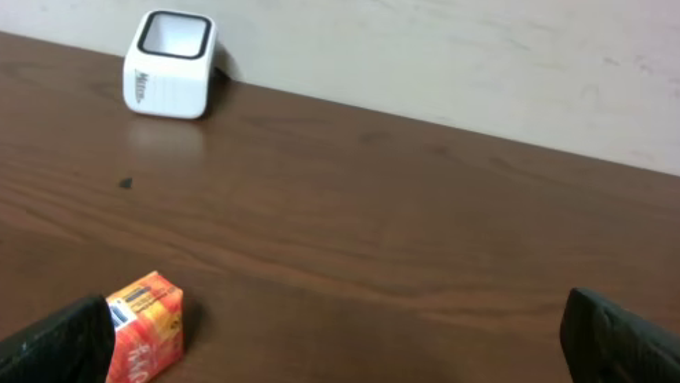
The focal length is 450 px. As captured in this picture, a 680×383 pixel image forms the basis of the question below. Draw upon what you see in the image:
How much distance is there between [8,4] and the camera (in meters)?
0.577

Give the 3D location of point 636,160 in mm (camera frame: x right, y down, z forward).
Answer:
(398, -42, 602)

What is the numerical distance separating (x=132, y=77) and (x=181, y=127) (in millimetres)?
68

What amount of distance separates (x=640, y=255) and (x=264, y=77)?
0.469 metres

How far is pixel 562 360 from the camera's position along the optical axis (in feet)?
1.009

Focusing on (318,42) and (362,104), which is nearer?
(318,42)

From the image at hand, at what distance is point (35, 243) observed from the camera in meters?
0.308

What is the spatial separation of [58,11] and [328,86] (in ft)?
1.229

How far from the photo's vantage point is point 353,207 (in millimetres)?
409

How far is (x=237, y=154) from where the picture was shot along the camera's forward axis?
1.461ft

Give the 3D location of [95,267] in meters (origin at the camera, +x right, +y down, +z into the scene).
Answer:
(-0.165, 0.052, 0.300)

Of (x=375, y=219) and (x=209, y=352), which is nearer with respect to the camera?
(x=209, y=352)

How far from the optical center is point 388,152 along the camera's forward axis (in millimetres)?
506

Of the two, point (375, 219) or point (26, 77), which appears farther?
point (26, 77)

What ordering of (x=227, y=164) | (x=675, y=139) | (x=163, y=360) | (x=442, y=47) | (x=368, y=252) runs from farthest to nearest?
(x=675, y=139) → (x=442, y=47) → (x=227, y=164) → (x=368, y=252) → (x=163, y=360)

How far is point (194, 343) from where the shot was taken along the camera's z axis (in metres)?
0.268

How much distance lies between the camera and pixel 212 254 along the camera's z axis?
1.081 feet

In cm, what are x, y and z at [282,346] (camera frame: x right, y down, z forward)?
(-3.5, 9.5, 27.7)

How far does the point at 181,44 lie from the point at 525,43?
1.327ft

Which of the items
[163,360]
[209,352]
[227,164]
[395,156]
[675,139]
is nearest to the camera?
[163,360]

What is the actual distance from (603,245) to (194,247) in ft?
1.216

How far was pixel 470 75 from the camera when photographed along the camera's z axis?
0.560 m

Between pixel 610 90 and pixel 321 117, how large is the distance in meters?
0.363
